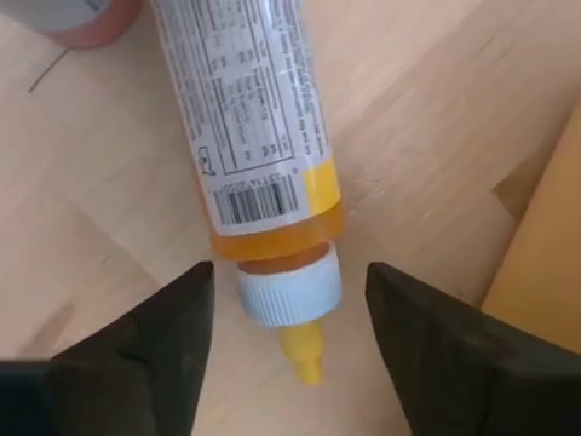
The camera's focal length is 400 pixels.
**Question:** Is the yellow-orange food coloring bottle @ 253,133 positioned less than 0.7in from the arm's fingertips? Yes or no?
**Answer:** No

